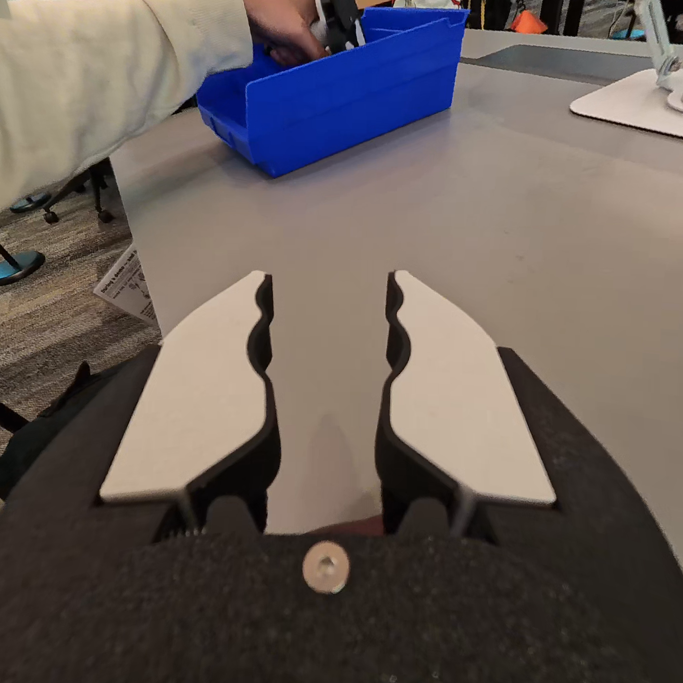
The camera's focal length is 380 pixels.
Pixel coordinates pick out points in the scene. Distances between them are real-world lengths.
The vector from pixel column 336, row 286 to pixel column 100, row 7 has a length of 34.0 cm.
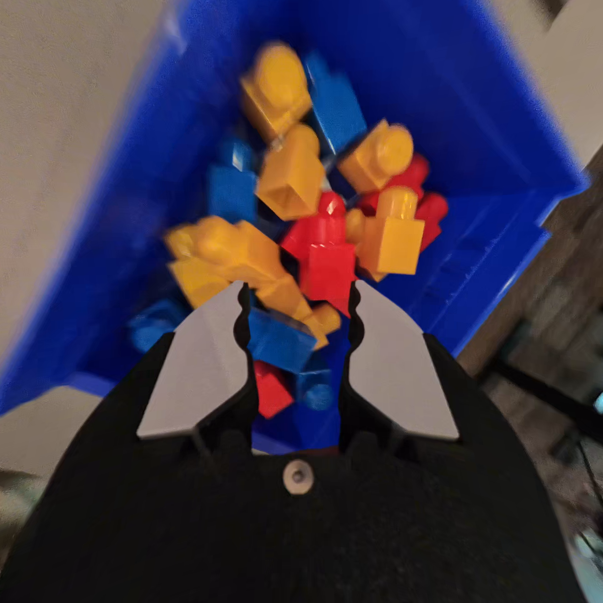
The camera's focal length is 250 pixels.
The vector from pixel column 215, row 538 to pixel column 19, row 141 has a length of 25.5 cm.
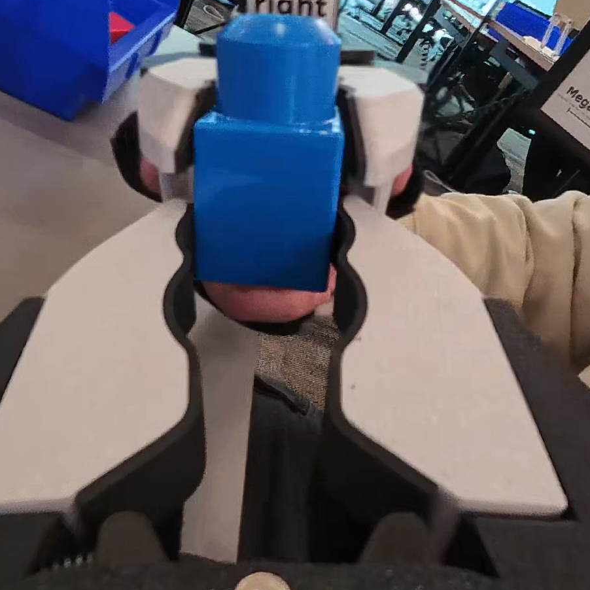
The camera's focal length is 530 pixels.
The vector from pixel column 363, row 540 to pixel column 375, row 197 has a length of 17.6 cm.
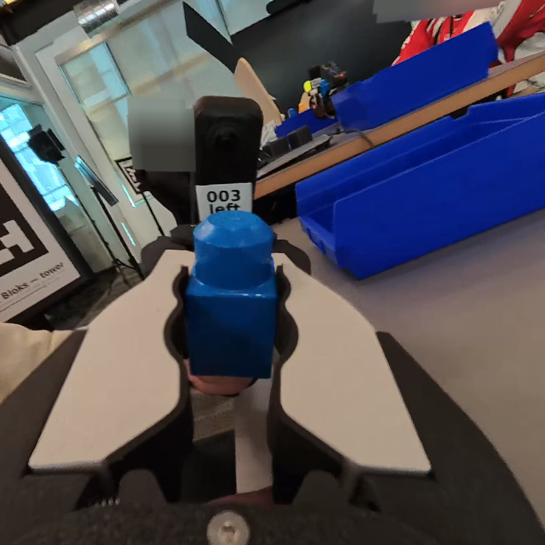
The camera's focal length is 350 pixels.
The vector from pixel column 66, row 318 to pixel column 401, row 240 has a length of 399.7 cm.
